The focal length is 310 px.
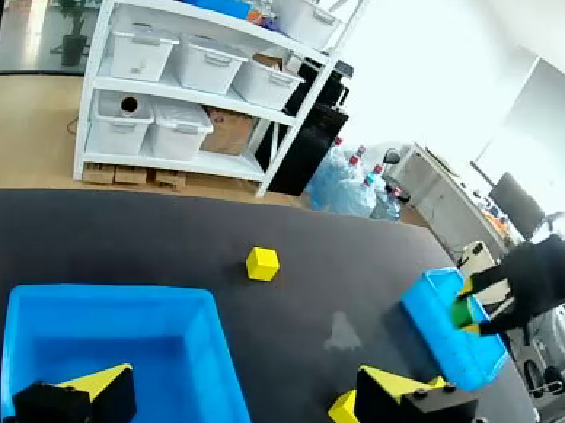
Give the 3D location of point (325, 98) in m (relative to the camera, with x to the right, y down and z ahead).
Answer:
(0.268, -0.686, 1.750)

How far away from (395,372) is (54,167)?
171.2 cm

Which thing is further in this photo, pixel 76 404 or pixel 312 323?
pixel 312 323

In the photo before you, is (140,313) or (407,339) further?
(407,339)

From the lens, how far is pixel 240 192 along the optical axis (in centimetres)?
187.2

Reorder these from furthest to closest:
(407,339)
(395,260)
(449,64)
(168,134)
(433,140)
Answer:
(433,140) > (449,64) > (168,134) > (395,260) > (407,339)

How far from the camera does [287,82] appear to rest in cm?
149.2

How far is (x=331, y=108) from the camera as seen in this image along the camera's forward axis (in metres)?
1.746

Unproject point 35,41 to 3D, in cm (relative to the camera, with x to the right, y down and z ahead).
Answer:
(-221.9, -179.0, 188.0)

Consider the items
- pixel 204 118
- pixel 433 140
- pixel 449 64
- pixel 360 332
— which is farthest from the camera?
pixel 433 140

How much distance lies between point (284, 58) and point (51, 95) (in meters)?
1.823

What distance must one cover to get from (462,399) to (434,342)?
0.468 metres

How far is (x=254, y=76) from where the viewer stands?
1.419m

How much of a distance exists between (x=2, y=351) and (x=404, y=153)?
333.1 cm

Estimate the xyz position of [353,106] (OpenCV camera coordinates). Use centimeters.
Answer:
(61.6, -90.9, 249.2)

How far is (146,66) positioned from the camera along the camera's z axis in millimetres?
1154

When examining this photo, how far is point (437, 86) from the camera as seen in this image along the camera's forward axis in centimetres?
258.7

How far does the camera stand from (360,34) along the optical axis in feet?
6.779

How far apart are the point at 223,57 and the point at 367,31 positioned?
1.426m

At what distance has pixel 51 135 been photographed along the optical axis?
146.6 centimetres

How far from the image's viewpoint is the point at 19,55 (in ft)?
6.096

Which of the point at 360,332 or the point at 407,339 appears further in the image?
the point at 407,339

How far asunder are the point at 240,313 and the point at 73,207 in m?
0.252
